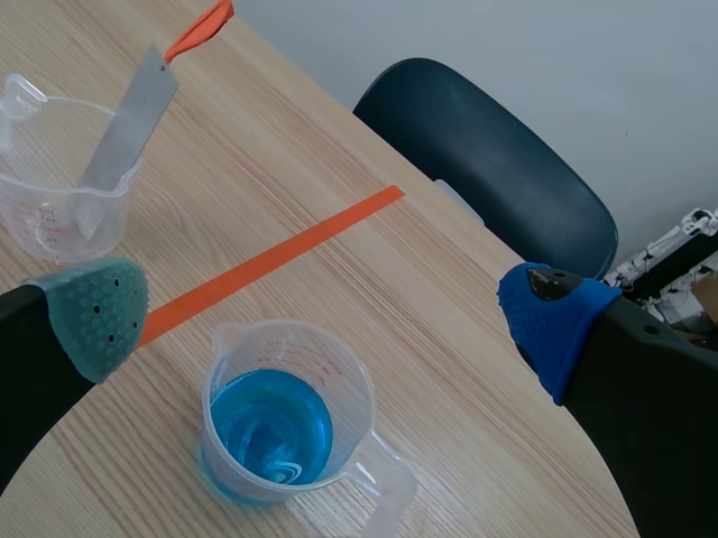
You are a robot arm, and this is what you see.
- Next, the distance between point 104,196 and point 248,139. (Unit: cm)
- 24.4cm
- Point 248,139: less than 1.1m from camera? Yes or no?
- Yes
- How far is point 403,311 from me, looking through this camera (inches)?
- 16.4in
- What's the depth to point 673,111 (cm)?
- 123.1cm
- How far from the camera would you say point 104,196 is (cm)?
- 26.1cm
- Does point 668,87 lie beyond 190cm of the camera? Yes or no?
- No
